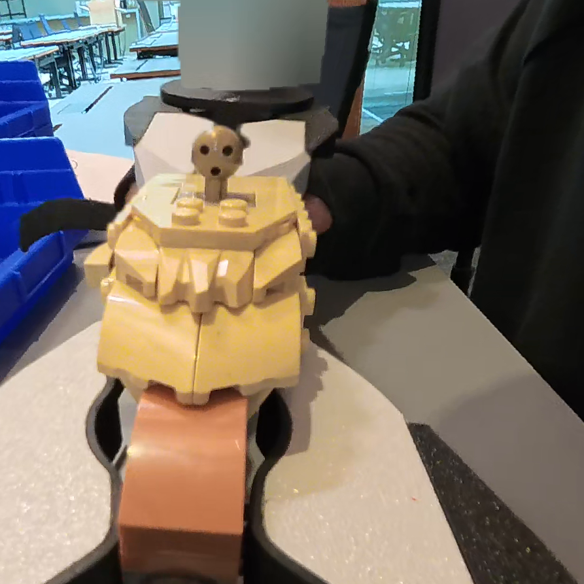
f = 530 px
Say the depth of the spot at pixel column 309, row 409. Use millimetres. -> 95 mm
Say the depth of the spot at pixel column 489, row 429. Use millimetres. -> 278 mm
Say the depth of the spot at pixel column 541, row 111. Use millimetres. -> 351 mm
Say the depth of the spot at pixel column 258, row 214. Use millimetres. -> 95 mm
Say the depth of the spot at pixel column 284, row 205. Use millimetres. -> 100 mm
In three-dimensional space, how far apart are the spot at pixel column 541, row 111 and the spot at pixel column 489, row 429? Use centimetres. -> 18.7 cm
